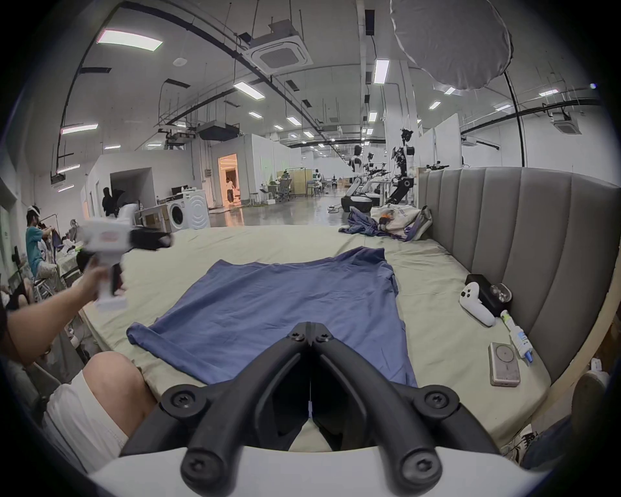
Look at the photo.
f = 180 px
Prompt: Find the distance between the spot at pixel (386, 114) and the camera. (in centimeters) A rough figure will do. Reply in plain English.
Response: The estimated depth of the spot at pixel (386, 114) from the camera is 471 centimeters.

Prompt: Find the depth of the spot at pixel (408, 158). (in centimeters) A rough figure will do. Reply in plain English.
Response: The camera is separated from the spot at pixel (408, 158) by 205 centimeters.

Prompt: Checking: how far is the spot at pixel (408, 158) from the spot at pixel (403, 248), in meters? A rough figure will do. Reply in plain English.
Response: The 3D distance between the spot at pixel (408, 158) and the spot at pixel (403, 248) comes to 2.01 meters.

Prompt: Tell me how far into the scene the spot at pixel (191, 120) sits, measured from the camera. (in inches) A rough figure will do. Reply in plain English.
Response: The depth of the spot at pixel (191, 120) is 206 inches.

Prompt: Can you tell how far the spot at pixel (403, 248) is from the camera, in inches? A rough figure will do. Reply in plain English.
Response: In this image, the depth of the spot at pixel (403, 248) is roughly 28 inches.

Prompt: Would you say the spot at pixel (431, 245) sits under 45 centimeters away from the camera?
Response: No.

